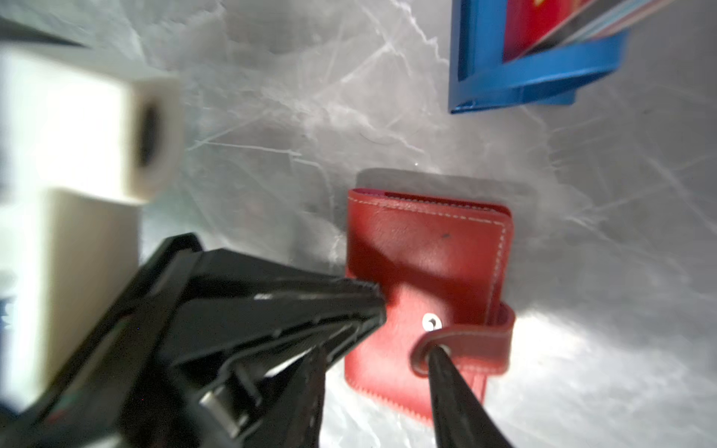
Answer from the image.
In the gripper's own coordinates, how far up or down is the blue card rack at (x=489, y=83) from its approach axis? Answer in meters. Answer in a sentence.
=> Move the gripper 0.088 metres up.
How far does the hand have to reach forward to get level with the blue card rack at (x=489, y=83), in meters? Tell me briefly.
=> About 0.019 metres, forward only.
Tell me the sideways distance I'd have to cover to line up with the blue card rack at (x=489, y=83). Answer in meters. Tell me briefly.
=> Should be 0.034 metres right.
